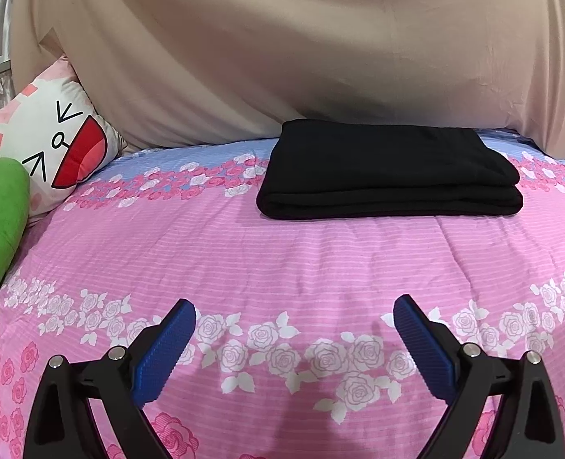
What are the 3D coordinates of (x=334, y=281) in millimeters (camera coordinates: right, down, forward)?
(40, 40, 191)

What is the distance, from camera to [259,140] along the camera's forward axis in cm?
48.0

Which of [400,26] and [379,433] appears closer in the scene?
[379,433]

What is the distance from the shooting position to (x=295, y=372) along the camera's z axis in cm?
13.7

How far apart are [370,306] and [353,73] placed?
12.93 inches

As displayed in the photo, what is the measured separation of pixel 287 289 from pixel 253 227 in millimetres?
92

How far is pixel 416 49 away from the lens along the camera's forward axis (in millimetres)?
261

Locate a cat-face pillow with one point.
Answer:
(48, 144)

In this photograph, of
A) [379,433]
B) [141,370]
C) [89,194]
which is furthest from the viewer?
[89,194]

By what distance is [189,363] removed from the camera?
146mm

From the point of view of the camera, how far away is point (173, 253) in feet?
0.792

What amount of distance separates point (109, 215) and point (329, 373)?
14.65 inches

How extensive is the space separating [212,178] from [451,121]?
17.61 inches

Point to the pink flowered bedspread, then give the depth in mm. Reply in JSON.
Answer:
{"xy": [295, 263], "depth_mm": 213}

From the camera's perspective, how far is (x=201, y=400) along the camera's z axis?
4.90 inches

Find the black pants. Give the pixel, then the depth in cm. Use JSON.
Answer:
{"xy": [389, 172], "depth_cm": 22.8}

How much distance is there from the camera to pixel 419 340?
0.274 feet

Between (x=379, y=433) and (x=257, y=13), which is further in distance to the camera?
(x=257, y=13)

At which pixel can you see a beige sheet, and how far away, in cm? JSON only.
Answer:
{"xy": [295, 49], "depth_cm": 29.7}

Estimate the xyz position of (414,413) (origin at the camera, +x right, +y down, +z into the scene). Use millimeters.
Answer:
(73, 105, 101)

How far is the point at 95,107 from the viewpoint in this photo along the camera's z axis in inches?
17.81
